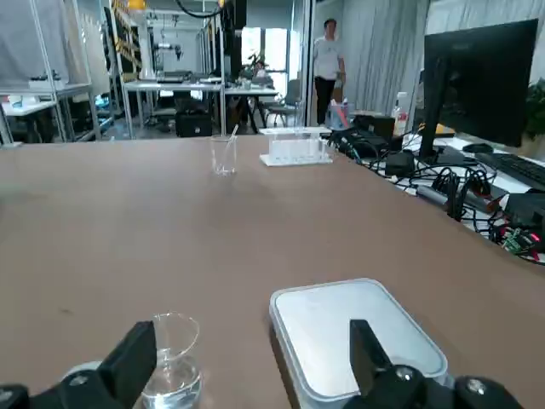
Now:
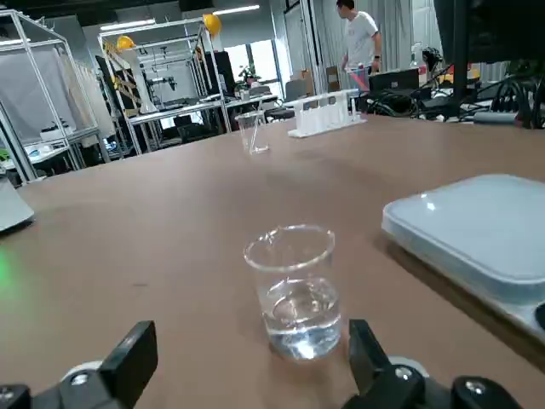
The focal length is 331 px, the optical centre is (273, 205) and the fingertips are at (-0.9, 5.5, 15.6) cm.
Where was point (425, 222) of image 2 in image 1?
[293, 320]
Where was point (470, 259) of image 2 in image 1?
[299, 367]
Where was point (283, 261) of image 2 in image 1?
[165, 343]
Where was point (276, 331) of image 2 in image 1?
[147, 396]
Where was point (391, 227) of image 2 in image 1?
[271, 313]
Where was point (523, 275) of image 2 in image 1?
[318, 393]
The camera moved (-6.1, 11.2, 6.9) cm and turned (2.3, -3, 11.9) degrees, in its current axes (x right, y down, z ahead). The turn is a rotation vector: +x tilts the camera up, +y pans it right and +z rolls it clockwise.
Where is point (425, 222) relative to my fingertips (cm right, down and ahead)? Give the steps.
Same point in image 1: (293, 320)
Lens distortion: small
Corrected for the turn = (293, 320) rotated by (-2.3, 3, -11.9) degrees = (336, 327)
Shift in y = 327 − 222 = 105 px
Pixels from centre = 327 − 205 = 122 px
Depth = (focal length × move down − pixels from centre × move ahead) / shift = (331 × 11.2 − 122 × 6.9) / 105 = (3707.2 − 841.8) / 105 = 2865.4 / 105 = 27.3 cm
Right of the camera = (x − centre x) × depth / focal length = (425 − 273) × 27.3 / 331 = 12.5 cm
Down from the camera = (y − centre y) × depth / focal length = (222 − 205) × 27.3 / 331 = 1.4 cm
From the fingertips = (right, down, depth) − fingertips = (12.5, 1.4, 27.3) − (-0.9, 5.5, 15.6) = (13.4, -4.1, 11.7) cm
Between the fingers? no
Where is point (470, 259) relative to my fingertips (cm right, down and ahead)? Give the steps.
Same point in image 1: (299, 367)
Lens distortion: small
Corrected for the turn = (299, 367) rotated by (-2.3, 3, -11.9) degrees = (352, 374)
Shift in x = 352 − 470 = -118 px
Pixels from centre = 352 − 273 = 79 px
Depth = (focal length × move right − pixels from centre × move ahead) / shift = (331 × (-6.1) − 79 × 6.9) / (-118) = (-2019.1 − 545.1) / (-118) = -2564.2 / (-118) = 21.7 cm
Right of the camera = (x − centre x) × depth / focal length = (470 − 273) × 21.7 / 331 = 12.9 cm
Down from the camera = (y − centre y) × depth / focal length = (259 − 205) × 21.7 / 331 = 3.5 cm
From the fingertips = (right, down, depth) − fingertips = (12.9, 3.5, 21.7) − (-0.9, 5.5, 15.6) = (13.8, -2.0, 6.1) cm
Between the fingers? no
